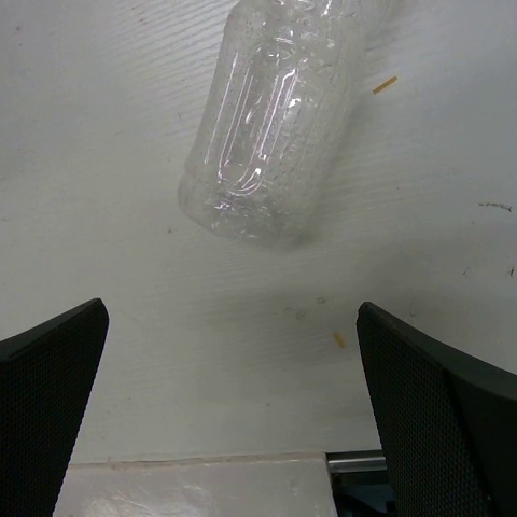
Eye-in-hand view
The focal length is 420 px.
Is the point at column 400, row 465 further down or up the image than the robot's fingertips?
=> In the image, the point at column 400, row 465 appears further down.
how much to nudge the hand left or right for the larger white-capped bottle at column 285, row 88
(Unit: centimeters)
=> That's 2.4 cm right.
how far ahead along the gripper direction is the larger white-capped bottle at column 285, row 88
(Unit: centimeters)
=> 12.0 cm.
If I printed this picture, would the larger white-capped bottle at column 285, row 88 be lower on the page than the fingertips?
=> No.
